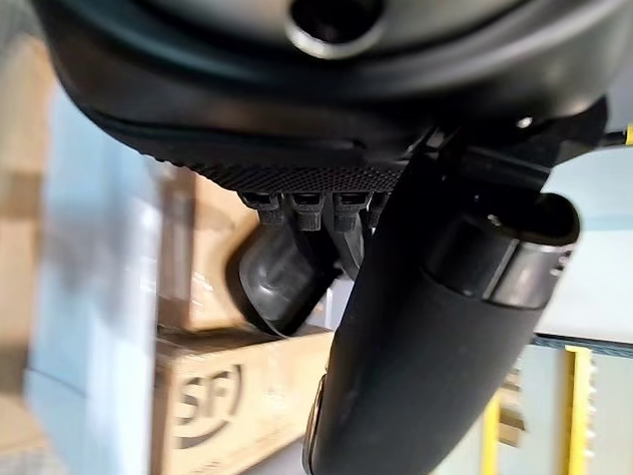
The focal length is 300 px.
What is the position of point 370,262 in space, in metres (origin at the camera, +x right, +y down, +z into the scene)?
(0.011, 0.005, 0.063)

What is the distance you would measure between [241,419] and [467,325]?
1.147ft

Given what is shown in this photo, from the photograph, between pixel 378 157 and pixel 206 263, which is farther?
pixel 206 263

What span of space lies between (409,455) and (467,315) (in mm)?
39

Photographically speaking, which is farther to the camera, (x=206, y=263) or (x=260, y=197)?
(x=206, y=263)

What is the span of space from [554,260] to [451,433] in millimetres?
43

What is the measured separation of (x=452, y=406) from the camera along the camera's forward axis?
2.37 inches

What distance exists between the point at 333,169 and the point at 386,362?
48mm

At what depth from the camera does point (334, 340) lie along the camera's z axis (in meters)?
0.071

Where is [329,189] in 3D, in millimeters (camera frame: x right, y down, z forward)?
(4, -15, 98)

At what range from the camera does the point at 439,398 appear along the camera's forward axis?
6.0 cm

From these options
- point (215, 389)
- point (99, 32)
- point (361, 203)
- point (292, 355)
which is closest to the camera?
point (99, 32)

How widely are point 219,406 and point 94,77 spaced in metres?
0.326

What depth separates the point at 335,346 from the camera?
7.0 centimetres

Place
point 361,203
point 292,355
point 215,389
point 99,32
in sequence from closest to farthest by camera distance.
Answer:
point 99,32 → point 361,203 → point 215,389 → point 292,355

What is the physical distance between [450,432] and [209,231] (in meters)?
0.310

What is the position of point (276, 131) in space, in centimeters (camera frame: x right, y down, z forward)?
(-0.8, -2.0, 6.0)

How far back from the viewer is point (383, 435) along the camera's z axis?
0.216 feet

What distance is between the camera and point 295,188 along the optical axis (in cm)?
9.9

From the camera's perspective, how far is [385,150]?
0.206 feet

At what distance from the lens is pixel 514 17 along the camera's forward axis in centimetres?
4.2

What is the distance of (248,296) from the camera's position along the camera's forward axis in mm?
349

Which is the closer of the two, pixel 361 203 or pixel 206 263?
pixel 361 203
